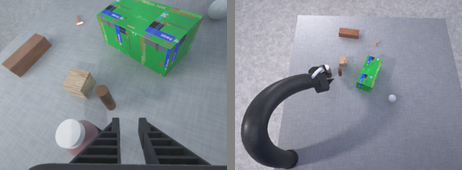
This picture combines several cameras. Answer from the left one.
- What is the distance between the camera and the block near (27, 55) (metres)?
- Approximately 0.348 m
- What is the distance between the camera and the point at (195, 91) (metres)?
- Approximately 0.248 m
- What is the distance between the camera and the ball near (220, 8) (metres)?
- Approximately 0.288 m
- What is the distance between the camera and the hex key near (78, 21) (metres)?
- Approximately 0.421 m
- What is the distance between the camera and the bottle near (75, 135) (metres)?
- Approximately 0.143 m
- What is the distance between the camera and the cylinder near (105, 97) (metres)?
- Approximately 0.208 m
